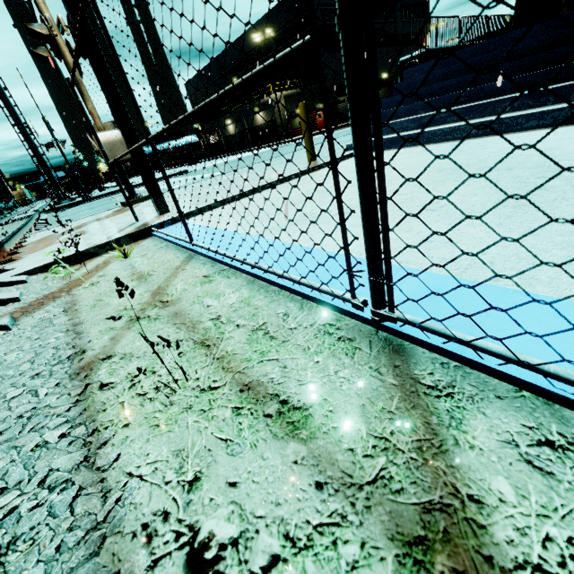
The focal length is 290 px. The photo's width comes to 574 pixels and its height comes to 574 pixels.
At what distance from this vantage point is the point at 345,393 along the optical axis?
3.41 feet

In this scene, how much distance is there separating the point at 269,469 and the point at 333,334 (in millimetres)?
634

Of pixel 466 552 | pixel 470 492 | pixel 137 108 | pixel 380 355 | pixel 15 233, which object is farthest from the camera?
pixel 15 233

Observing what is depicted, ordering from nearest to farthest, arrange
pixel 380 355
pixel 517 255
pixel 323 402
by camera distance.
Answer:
1. pixel 323 402
2. pixel 380 355
3. pixel 517 255

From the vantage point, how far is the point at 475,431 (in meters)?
0.82

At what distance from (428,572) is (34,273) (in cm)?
463

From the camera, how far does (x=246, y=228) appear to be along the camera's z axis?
322cm

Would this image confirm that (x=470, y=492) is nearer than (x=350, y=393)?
Yes

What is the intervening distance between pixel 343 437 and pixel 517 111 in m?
6.18

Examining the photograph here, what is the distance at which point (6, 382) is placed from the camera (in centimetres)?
156

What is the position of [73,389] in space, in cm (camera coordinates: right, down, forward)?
(-105, 50, 141)

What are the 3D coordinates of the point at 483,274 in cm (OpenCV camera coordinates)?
(96, -6, 139)

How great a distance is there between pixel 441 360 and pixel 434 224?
1322mm

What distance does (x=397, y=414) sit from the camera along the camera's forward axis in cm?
92

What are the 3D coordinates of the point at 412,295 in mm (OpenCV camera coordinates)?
(603, 41, 1384)

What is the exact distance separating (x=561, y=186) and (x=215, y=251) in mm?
2717

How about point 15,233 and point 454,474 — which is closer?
point 454,474

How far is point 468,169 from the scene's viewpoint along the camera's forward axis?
10.5 ft

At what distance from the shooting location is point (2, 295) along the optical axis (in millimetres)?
2762

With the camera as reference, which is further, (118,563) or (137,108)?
(137,108)

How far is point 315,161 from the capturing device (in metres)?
6.48

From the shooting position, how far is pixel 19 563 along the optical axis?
77cm

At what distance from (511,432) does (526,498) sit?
169 millimetres
